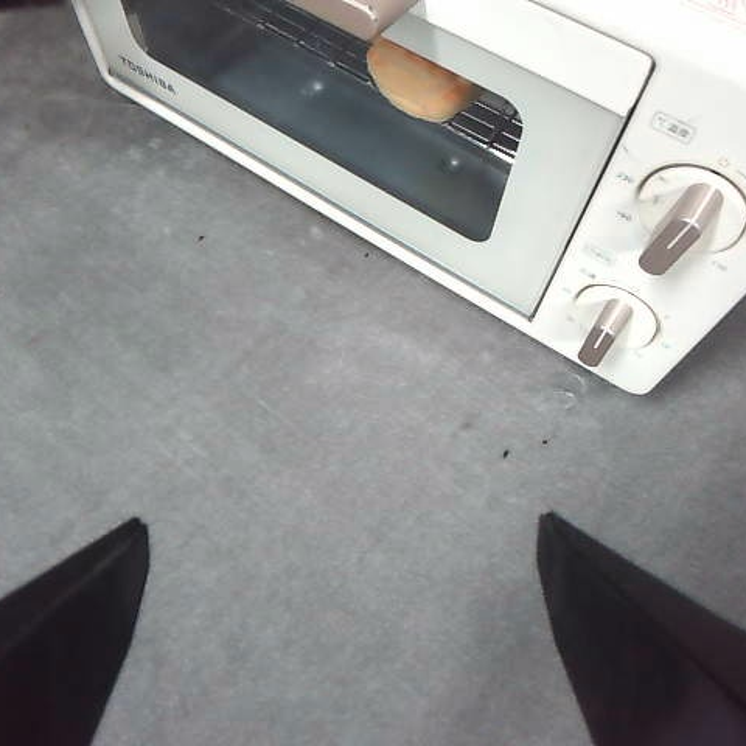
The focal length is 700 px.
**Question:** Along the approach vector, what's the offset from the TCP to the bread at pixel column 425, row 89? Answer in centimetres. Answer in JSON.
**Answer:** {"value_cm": 23.1}

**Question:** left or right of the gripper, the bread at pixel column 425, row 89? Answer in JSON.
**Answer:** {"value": "right"}

